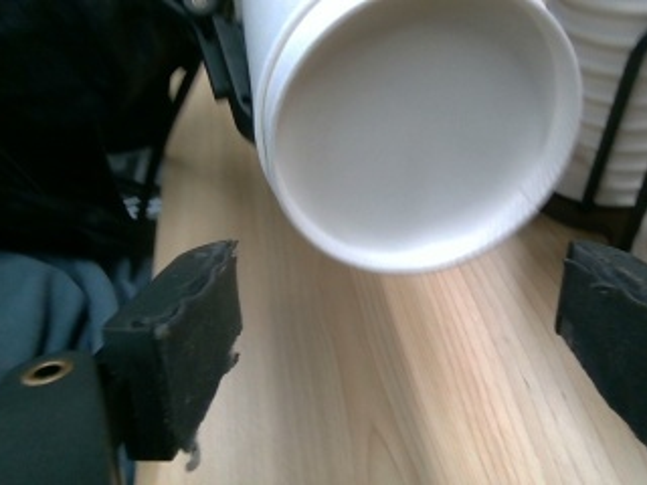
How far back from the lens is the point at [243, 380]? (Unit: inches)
10.0 inches.

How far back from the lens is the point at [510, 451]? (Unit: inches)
7.7 inches.

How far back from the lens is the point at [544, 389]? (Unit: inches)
8.1 inches.

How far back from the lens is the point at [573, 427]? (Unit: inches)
7.6 inches.

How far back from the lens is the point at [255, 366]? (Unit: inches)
10.1 inches.

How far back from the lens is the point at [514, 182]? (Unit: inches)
4.6 inches.

